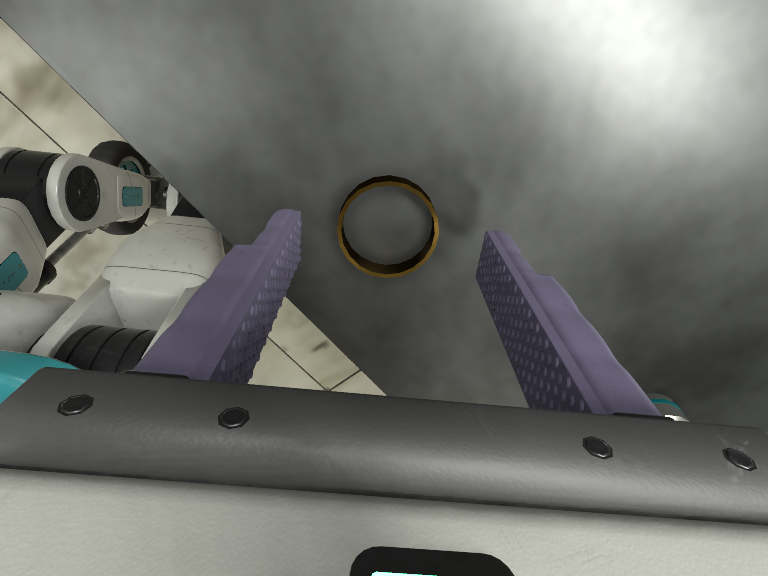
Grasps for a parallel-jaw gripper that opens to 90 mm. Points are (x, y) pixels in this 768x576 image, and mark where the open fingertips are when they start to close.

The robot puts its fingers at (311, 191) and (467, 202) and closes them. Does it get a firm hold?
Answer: Yes

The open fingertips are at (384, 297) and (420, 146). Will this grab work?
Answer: Yes

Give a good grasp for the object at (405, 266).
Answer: [[316, 227], [458, 223]]

